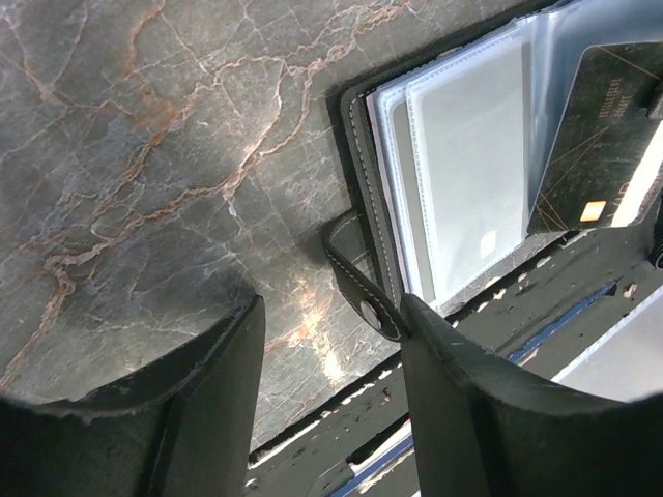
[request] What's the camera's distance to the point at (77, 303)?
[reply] 121 millimeters, roughly.
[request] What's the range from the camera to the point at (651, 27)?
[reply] Depth: 175 millimeters.
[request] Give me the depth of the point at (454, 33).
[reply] I'd estimate 146 millimeters.
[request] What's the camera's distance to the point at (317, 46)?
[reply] 125 millimeters.
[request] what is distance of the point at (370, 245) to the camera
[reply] I'd estimate 162 millimeters.
